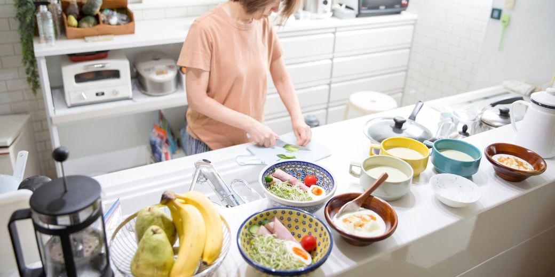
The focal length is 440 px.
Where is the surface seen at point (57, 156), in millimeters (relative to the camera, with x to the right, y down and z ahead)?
(-388, 32, 777)

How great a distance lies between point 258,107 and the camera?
1990 mm

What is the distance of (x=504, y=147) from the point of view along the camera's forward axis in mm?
1512

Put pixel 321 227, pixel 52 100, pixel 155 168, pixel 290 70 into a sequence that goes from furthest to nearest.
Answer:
pixel 290 70, pixel 52 100, pixel 155 168, pixel 321 227

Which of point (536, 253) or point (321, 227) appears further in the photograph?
point (536, 253)

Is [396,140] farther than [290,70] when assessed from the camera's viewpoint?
No

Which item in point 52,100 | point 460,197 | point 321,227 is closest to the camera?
point 321,227

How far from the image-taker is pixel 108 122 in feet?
10.5

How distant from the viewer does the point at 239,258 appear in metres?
1.04

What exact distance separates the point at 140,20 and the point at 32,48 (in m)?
0.74

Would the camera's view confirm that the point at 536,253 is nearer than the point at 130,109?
Yes

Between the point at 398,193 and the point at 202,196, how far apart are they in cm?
56

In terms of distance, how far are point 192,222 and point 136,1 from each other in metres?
2.59

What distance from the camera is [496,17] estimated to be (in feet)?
10.2

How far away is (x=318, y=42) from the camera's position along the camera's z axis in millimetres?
3402

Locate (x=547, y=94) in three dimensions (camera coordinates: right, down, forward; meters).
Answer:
(0.91, -0.15, 1.47)

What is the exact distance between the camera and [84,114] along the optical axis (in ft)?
8.70

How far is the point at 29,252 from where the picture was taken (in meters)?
1.00

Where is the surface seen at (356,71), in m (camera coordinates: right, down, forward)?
(0.67, -0.57, 3.74)

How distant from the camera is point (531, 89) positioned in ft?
9.06

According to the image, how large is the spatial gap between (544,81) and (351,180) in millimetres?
2250

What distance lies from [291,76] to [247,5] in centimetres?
179

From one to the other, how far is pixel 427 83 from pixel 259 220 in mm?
3204
